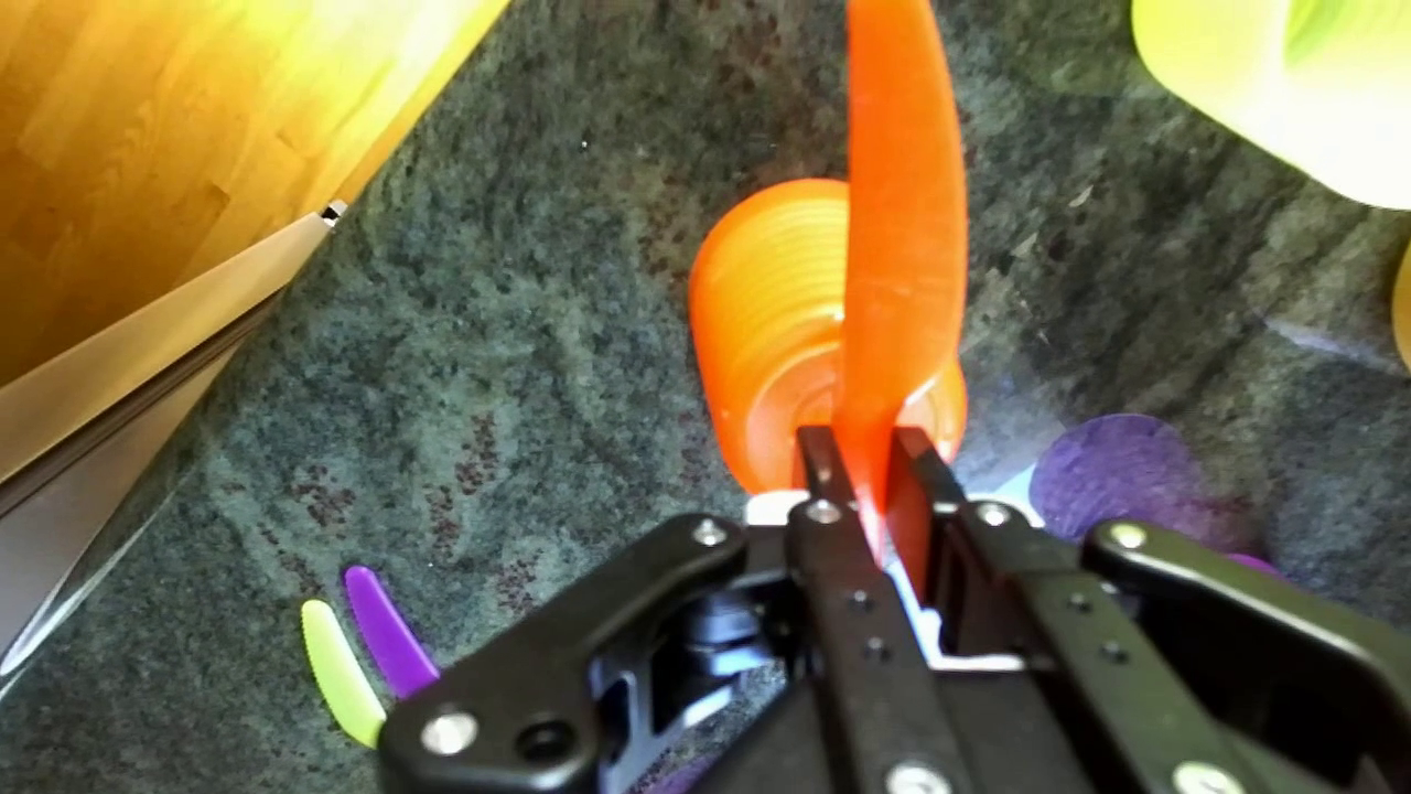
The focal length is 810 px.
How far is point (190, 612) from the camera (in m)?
0.32
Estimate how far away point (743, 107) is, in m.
0.23
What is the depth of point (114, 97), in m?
1.13
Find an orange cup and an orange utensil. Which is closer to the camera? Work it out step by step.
Orange cup: pixel (772, 260), depth ≈ 20.4 cm
Orange utensil: pixel (904, 301), depth ≈ 15.3 cm
Depths: 15.3 < 20.4
Answer: orange utensil
